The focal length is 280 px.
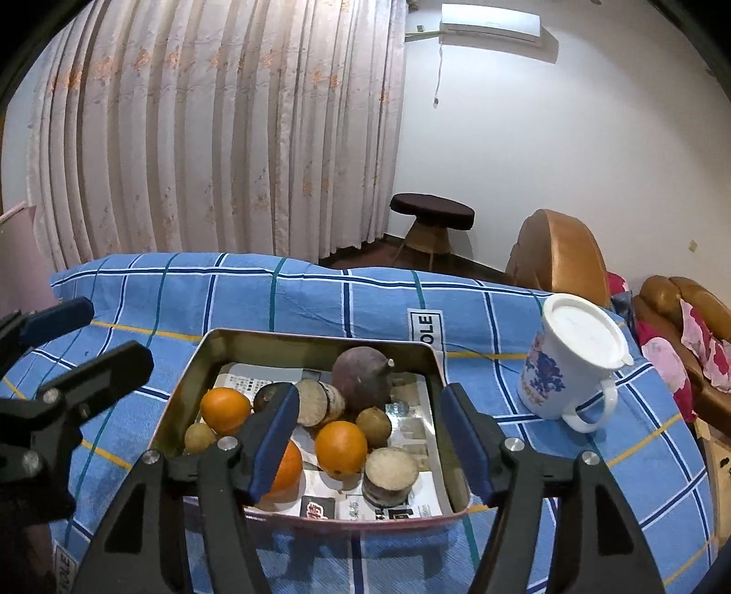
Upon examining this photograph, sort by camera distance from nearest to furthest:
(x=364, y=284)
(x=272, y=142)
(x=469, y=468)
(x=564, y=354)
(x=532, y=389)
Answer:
(x=469, y=468), (x=564, y=354), (x=532, y=389), (x=364, y=284), (x=272, y=142)

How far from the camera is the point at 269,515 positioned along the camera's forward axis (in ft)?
0.36

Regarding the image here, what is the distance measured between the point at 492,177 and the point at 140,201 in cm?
226.3

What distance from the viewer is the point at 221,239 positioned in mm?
1143

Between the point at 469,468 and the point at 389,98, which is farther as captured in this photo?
the point at 389,98

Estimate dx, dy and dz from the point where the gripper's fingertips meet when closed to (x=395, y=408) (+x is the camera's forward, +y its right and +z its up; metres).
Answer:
(0.098, 0.021, -0.043)

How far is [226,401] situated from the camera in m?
0.18

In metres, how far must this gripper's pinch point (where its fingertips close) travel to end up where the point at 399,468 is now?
0.06

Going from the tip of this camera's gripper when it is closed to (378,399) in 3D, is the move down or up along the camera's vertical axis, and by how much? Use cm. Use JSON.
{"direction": "down", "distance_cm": 2.8}

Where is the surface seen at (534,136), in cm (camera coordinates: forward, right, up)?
(154.9, 126.8, 136.5)

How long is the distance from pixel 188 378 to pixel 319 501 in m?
0.13

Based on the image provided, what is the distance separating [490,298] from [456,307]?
0.154 ft

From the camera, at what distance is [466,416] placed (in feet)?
0.29

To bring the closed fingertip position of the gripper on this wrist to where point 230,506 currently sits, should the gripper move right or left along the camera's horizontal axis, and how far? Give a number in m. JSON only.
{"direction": "left", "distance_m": 0.034}

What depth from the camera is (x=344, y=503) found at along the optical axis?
0.505 feet

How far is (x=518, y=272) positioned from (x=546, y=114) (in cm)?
135.9

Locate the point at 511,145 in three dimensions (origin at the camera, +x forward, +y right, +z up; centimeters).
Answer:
(167.6, 110.1, 131.6)

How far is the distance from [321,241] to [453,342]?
1.68m

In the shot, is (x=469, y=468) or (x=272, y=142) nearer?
(x=469, y=468)

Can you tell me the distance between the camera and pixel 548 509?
0.476ft

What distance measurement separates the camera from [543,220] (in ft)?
3.57

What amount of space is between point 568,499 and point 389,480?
4.34 inches

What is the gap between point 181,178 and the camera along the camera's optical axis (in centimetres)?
86.3

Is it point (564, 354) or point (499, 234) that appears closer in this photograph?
point (564, 354)

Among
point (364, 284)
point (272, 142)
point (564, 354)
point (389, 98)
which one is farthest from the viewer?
point (389, 98)

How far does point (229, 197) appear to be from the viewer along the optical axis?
3.510 ft

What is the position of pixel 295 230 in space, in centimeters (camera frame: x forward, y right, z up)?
(151.6, -41.7, 48.5)
